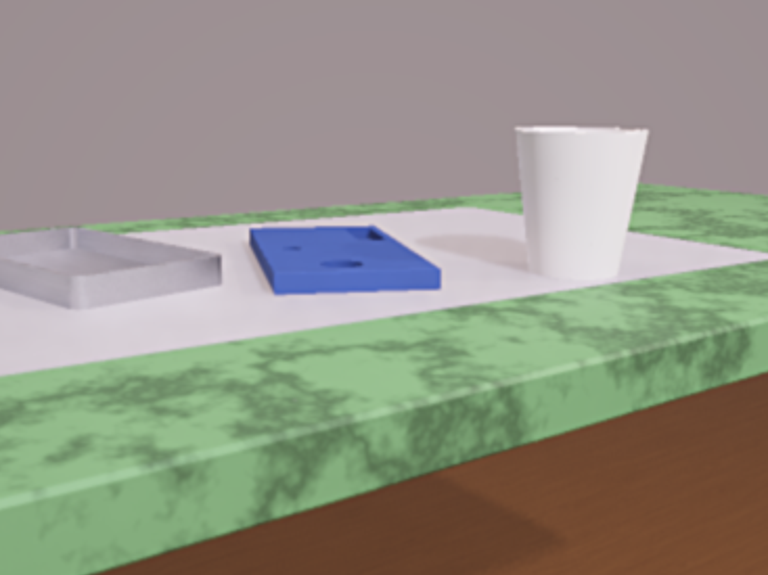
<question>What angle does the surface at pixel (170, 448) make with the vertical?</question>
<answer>88°.</answer>
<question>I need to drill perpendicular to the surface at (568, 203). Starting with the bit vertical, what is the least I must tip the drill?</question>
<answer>82°.</answer>
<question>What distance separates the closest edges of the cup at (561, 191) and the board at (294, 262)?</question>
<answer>6.6 centimeters.</answer>
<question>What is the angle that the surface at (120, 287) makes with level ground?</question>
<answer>90°.</answer>
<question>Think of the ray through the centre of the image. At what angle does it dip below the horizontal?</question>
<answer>12°.</answer>
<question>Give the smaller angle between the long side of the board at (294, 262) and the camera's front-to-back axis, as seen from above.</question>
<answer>12°.</answer>
